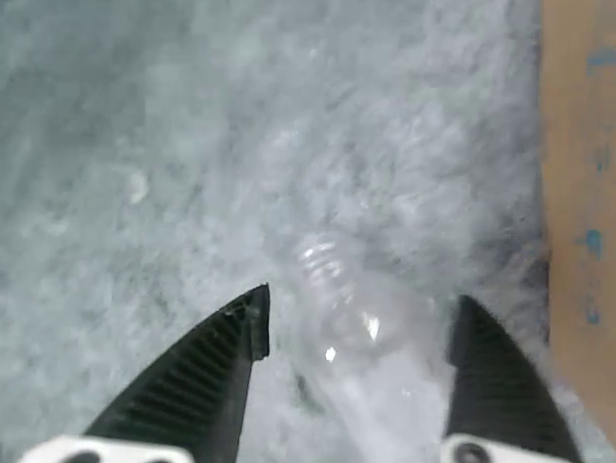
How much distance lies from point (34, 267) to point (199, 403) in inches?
3.78

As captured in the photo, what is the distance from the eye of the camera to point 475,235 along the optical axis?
0.15 metres

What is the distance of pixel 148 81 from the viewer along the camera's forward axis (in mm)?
130

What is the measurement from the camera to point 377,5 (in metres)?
0.12

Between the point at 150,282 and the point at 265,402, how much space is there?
64 mm

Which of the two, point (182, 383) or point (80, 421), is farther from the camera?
point (80, 421)

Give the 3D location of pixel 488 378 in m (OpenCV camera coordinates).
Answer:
(0.037, 0.030, 0.093)

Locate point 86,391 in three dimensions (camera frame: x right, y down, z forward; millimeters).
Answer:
(-83, 60, 176)

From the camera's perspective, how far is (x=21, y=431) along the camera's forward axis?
185 mm

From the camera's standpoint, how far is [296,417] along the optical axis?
0.596 ft

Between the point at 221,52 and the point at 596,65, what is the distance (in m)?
0.09

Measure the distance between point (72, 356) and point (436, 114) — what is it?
0.493ft

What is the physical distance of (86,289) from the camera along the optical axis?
0.515ft

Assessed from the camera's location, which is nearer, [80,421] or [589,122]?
[589,122]

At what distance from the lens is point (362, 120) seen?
13.6 centimetres

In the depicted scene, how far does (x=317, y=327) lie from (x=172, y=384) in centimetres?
7.9

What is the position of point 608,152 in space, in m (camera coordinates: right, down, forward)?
(0.068, -0.018, 0.103)

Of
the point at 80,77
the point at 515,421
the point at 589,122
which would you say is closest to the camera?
the point at 515,421

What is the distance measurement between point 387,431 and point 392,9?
15.5cm

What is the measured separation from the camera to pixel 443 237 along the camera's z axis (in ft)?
0.50

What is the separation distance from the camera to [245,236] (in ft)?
0.49

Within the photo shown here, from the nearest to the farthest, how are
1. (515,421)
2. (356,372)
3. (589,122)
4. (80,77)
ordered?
(515,421), (589,122), (80,77), (356,372)

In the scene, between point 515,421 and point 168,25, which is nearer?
point 515,421
